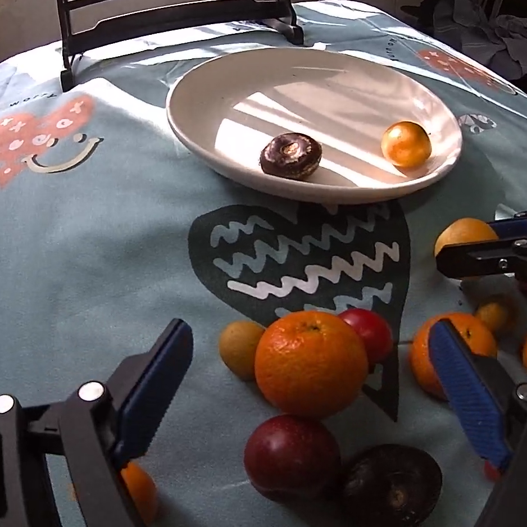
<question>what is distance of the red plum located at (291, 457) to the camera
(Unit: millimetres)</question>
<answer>104 millimetres.</answer>
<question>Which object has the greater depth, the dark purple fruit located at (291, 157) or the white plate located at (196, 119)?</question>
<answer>The white plate.</answer>
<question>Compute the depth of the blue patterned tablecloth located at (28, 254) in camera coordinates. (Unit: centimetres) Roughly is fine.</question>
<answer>17 centimetres.</answer>
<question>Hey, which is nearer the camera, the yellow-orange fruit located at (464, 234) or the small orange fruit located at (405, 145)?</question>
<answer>The yellow-orange fruit.</answer>
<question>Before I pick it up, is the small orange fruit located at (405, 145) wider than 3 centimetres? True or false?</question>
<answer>True.</answer>
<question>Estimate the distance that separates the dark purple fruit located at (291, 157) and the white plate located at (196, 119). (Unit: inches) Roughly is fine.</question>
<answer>4 inches.</answer>
